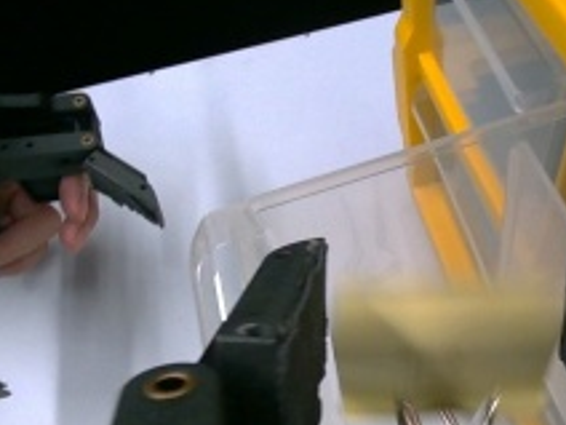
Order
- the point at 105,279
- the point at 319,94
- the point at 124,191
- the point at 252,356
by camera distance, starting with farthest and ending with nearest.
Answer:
the point at 319,94
the point at 105,279
the point at 124,191
the point at 252,356

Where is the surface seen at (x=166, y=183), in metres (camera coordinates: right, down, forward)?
(-0.076, -0.019, 0.416)

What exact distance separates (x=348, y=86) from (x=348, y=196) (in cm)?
31.5

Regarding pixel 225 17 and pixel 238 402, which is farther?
pixel 225 17

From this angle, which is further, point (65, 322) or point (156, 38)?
point (156, 38)

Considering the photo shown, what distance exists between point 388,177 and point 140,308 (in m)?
0.261

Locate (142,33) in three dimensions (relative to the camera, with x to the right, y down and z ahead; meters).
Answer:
(-0.136, -0.178, 0.623)

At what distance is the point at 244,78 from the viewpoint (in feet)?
1.507

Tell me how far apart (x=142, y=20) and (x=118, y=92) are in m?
0.170

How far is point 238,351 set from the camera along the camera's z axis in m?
0.070

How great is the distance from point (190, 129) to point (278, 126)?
6.4cm

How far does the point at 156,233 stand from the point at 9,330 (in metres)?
0.099

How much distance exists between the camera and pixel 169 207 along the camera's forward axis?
0.403m

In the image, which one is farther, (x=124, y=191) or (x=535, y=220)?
(x=124, y=191)

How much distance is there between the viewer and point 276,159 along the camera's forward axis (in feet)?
1.341

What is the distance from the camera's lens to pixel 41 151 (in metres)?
0.279

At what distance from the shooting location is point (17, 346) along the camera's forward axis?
0.365 m

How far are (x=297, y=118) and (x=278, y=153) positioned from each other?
34 mm

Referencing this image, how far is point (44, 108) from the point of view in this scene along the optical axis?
0.931 ft

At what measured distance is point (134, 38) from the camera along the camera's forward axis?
624 millimetres

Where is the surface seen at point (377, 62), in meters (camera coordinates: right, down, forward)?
(0.073, -0.114, 0.444)

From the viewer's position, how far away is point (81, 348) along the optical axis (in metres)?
0.354

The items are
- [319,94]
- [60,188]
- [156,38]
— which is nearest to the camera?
[60,188]
